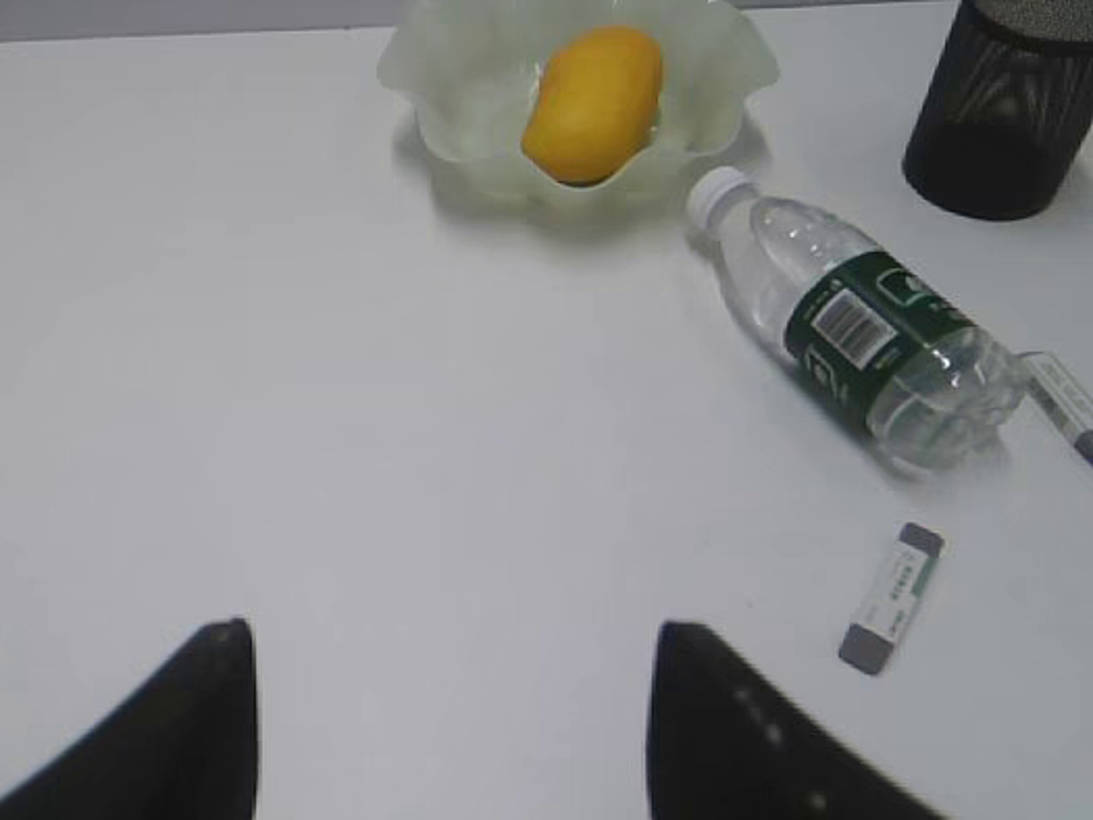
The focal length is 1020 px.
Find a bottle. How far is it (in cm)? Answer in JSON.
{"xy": [823, 296], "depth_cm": 43.4}
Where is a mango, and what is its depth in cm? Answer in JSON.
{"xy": [600, 88], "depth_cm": 54.3}
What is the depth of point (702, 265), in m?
0.52
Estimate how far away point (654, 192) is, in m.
0.56
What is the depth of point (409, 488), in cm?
43.6
